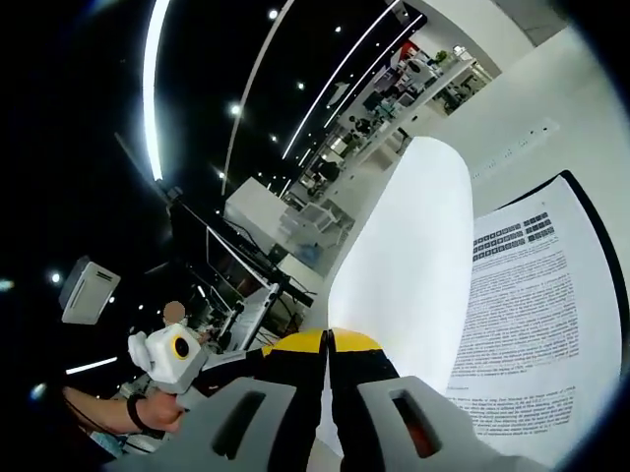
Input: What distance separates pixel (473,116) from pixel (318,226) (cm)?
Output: 315.1 centimeters
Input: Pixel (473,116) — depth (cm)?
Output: 43.7 centimeters
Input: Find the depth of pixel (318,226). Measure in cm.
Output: 353.6 centimeters
